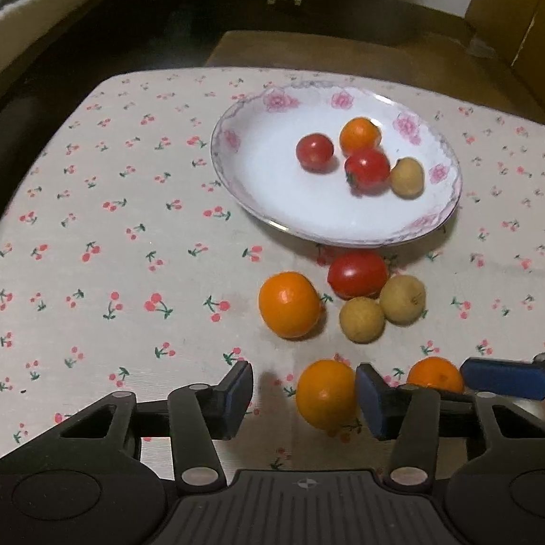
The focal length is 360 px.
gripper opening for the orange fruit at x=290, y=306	3.2 centimetres
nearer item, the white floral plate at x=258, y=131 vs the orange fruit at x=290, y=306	The orange fruit
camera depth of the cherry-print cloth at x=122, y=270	20.9 centimetres
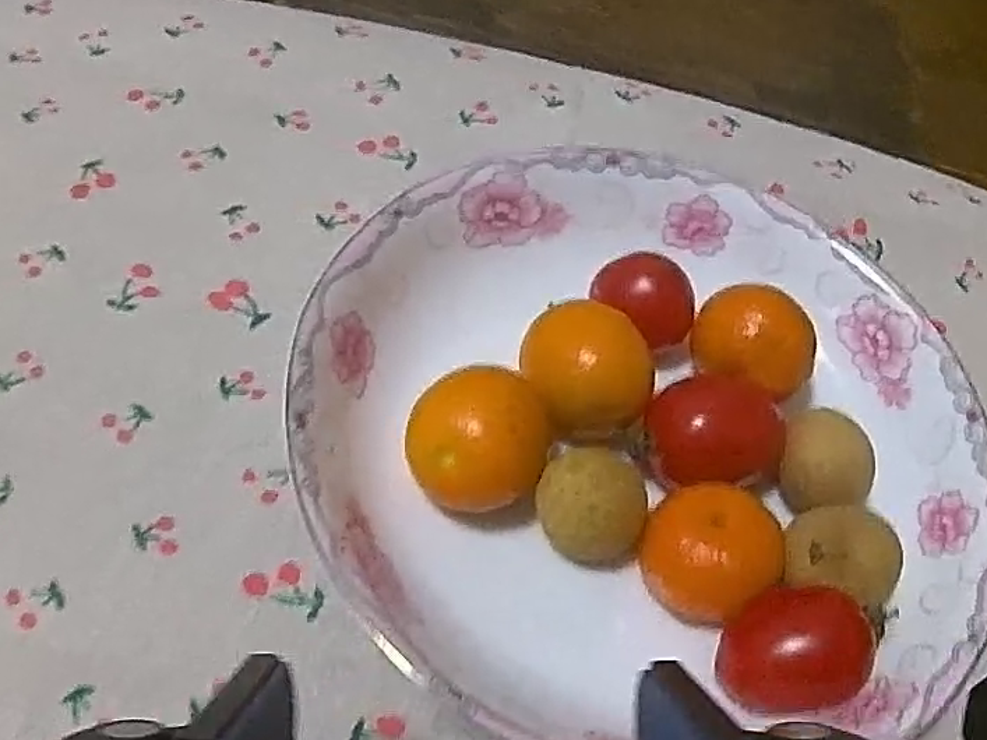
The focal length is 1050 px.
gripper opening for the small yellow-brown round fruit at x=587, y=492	2.5 centimetres
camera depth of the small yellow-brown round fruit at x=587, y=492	23.7 centimetres
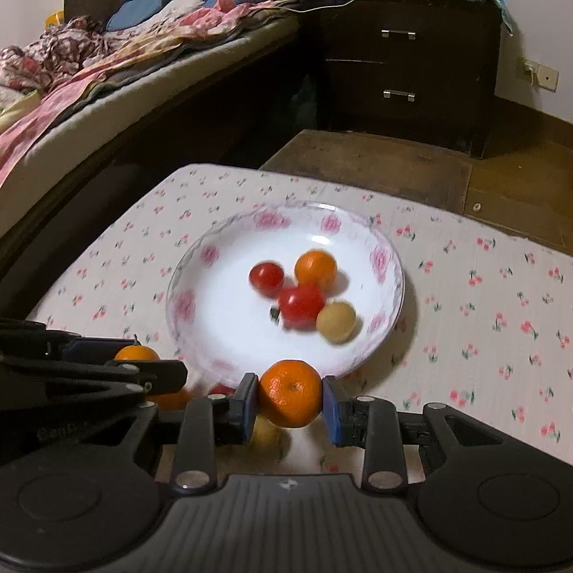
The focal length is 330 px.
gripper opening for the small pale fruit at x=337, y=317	2.7 centimetres
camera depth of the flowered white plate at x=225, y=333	25.8 centimetres
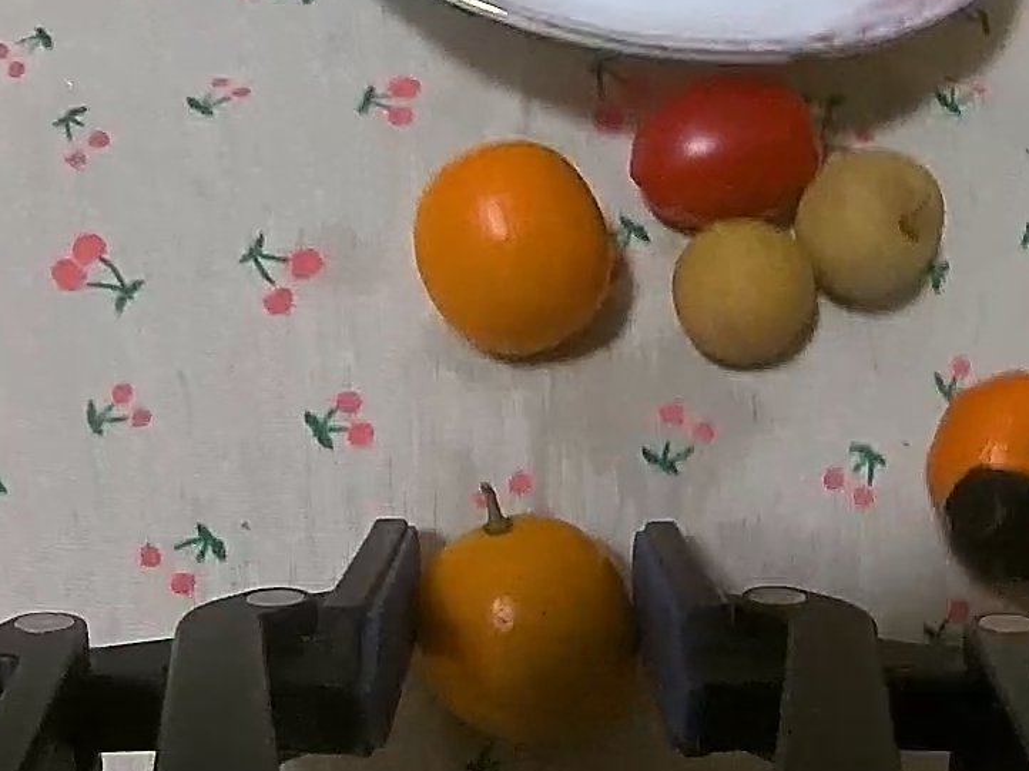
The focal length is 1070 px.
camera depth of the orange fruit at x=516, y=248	17.3 centimetres
